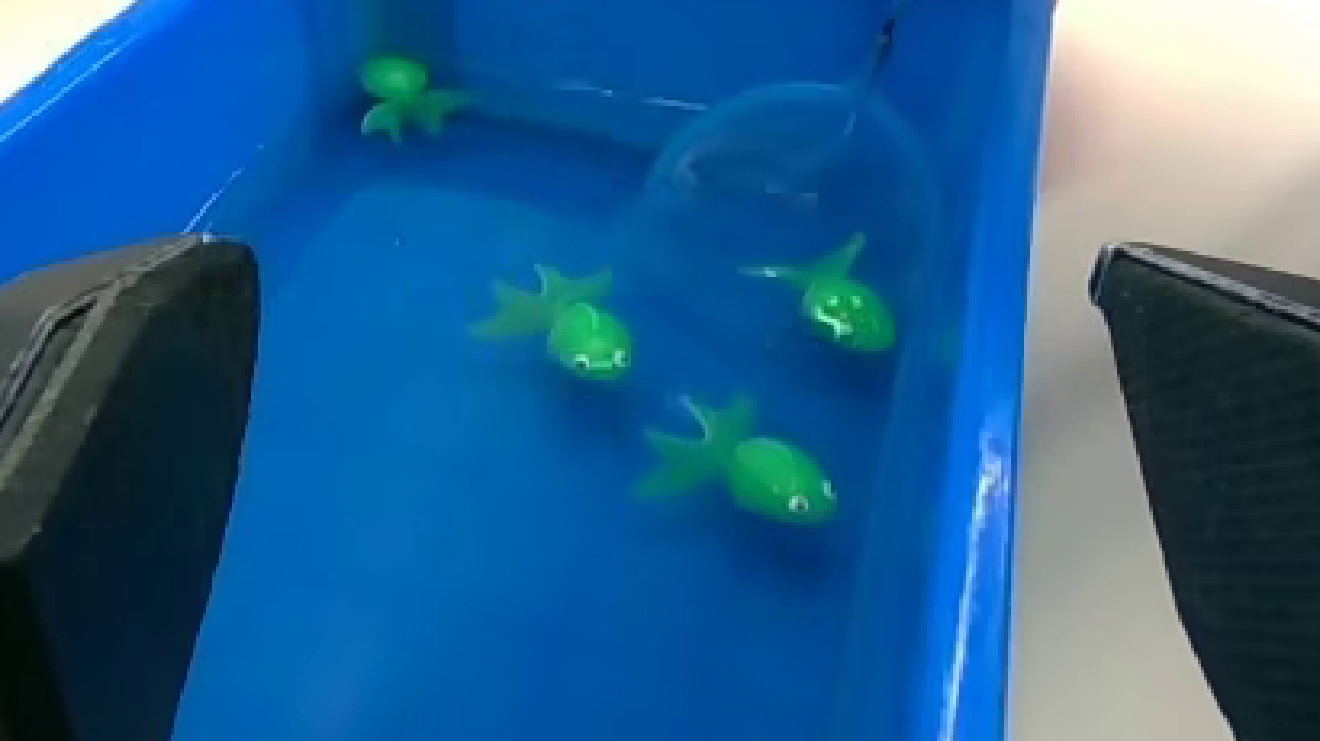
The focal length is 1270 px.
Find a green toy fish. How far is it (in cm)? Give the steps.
Location: (774, 478)
Edges: (648, 439), (822, 470)
Size in the image = sqrt((822 - 648)^2 + (470 - 439)^2) = 177 px
Real size: about 3.5 cm
Depth = focal length * real size / size in the image = 1270 * 3.5 / 177 = 25.1 cm
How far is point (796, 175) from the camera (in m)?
0.322
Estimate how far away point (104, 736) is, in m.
0.066
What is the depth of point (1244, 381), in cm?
7.8
